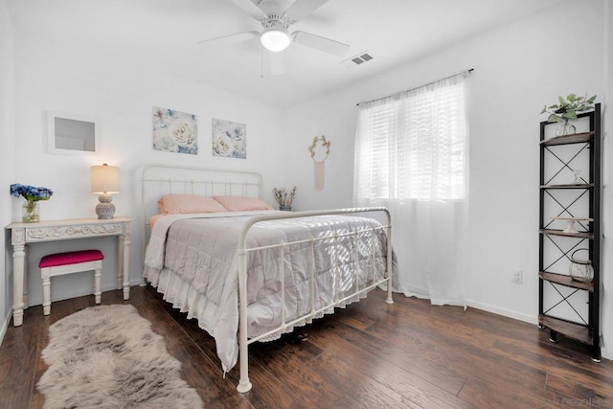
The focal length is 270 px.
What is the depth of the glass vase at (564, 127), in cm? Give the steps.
Edge pixels: (556, 129), (576, 129)
True size: about 14.5 cm
Size in pixels = 576 - 556 = 20 px
Distance from the camera = focal length * true size / size in pixels = 270 * 14.5 / 20 = 195.8 cm
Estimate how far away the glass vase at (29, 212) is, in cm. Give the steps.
Edge pixels: (31, 201), (31, 222)
True size: about 18.4 cm
Size in pixels = 222 - 201 = 21 px
Distance from the camera = focal length * true size / size in pixels = 270 * 18.4 / 21 = 236.6 cm
